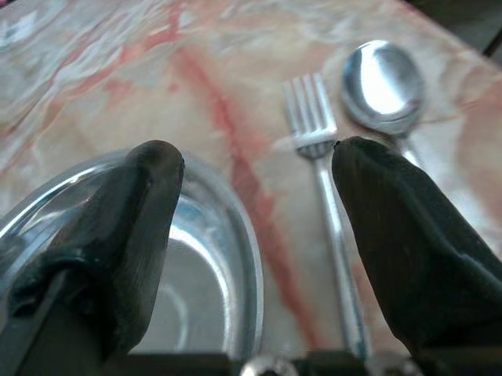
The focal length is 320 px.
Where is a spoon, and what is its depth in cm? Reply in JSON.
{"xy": [383, 78], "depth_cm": 16.4}
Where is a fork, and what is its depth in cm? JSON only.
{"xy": [314, 117], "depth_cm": 18.4}
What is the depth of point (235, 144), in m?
0.195
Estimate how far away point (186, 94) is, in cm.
25.1
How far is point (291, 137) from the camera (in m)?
0.182
